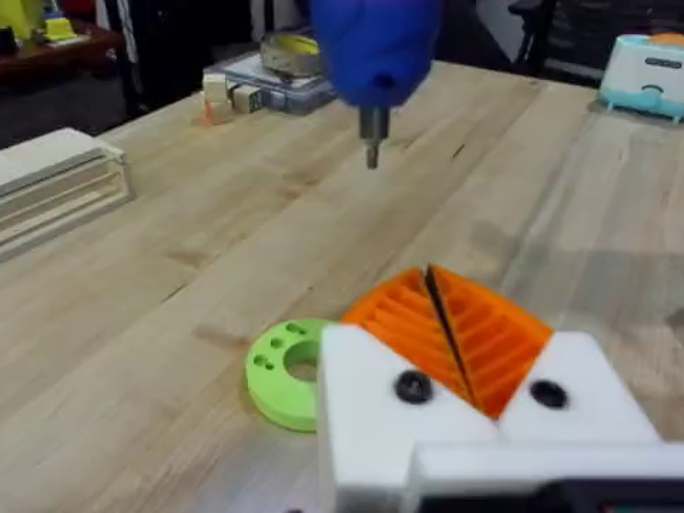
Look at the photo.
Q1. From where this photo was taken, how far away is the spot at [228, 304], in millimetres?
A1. 423 millimetres

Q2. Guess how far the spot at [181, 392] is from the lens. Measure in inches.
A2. 13.7 inches

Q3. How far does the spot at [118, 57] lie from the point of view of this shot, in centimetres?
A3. 272.9 centimetres

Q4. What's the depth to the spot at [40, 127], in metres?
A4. 2.657 metres

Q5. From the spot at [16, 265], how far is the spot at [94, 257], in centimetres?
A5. 6.9 centimetres

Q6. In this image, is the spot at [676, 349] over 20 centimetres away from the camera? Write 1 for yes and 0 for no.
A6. 1

